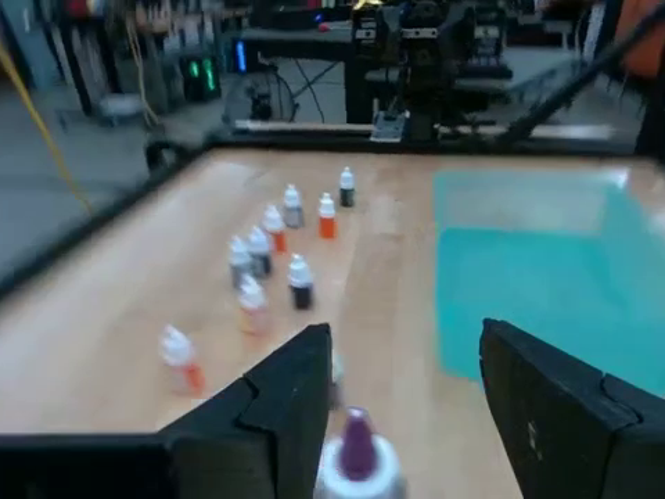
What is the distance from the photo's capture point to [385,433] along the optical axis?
27.7 cm

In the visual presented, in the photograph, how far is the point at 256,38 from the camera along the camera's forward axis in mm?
1217

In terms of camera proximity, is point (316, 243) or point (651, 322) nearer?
point (651, 322)

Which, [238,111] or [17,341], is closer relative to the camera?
[17,341]

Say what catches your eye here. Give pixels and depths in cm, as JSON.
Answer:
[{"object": "purple-topped bottle", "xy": [355, 453], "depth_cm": 14.4}]

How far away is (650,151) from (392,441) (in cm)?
65.6

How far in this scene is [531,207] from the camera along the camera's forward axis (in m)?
0.48

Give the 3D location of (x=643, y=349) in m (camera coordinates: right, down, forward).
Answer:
(0.196, 0.063, 0.267)

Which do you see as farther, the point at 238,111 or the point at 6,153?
the point at 6,153

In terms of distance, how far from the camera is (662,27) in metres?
0.62

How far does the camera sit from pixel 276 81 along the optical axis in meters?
3.40

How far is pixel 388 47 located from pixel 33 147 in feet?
13.50

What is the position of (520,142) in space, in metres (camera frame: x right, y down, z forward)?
(0.305, -0.174, 0.710)

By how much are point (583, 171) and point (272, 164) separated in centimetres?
47.4

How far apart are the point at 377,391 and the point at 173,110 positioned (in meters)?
4.60

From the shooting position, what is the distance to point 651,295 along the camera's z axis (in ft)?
1.11

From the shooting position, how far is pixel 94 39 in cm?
371.9

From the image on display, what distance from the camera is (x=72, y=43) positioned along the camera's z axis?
3.62 meters
